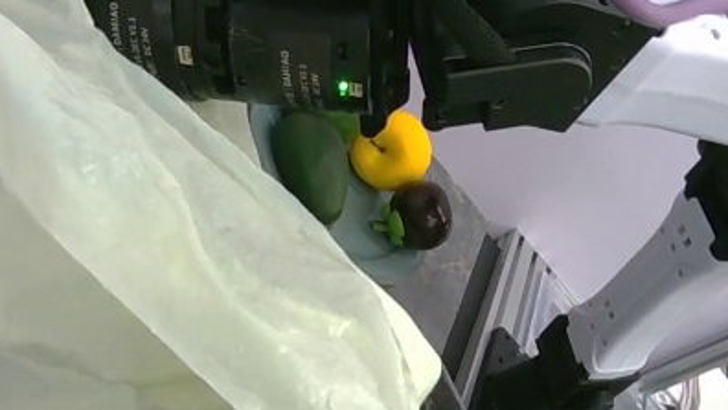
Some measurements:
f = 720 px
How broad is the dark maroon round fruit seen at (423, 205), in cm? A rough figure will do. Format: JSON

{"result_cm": 5}

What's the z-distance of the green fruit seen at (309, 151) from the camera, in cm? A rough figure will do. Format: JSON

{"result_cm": 59}

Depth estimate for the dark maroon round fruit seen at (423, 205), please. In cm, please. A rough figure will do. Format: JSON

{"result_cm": 68}

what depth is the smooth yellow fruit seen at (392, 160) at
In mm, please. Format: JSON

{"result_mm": 681}

